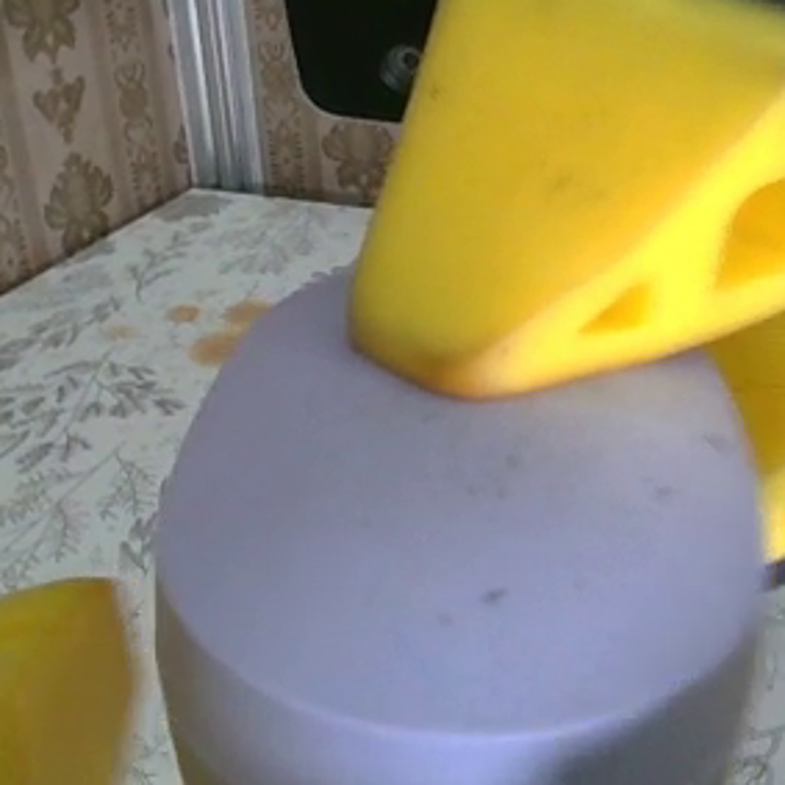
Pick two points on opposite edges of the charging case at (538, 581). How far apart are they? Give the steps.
Physical size ~ 4.1 cm
Opposite edges: (156, 581), (766, 581)
Size in pixels = 766 - 156 = 610 px
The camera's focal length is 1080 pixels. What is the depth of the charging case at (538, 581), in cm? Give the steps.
Depth = focal length * physical size / size in pixels = 1080 * 4.1 / 610 = 7.3 cm
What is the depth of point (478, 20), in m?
0.082
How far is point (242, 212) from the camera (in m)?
0.781
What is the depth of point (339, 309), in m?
0.091
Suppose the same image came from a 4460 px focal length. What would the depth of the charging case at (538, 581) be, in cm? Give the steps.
Depth = focal length * physical size / size in pixels = 4460 * 4.1 / 610 = 30.0 cm
